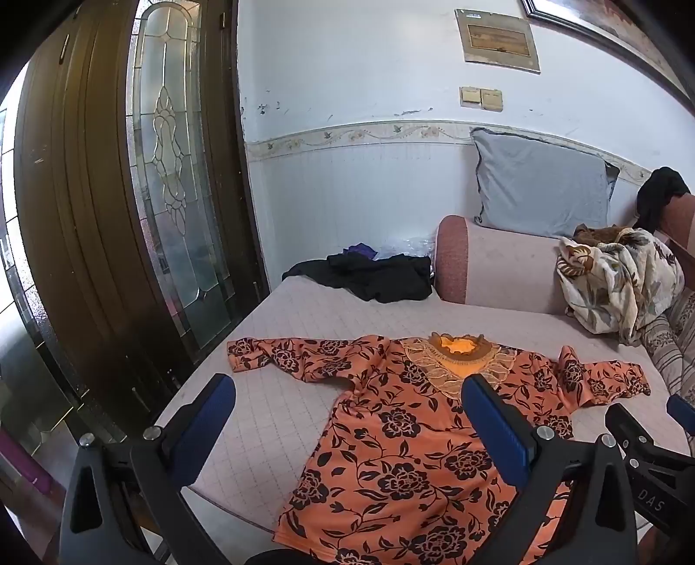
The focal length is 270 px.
measured distance the dark glazed door near (130, 217) to pixel (263, 111)	76.2 centimetres
measured distance the orange blouse near (391, 444) to pixel (267, 209)	113.2 centimetres
measured distance pixel (339, 200) to pixel (174, 433)	110.3 centimetres
measured distance pixel (153, 404) to pixel (502, 410)	101.7 centimetres
depth at the dark glazed door near (130, 217)	56.7 centimetres
measured depth of the orange blouse near (391, 444)	38.0 centimetres
distance camera to pixel (502, 410)	7.7 centimetres
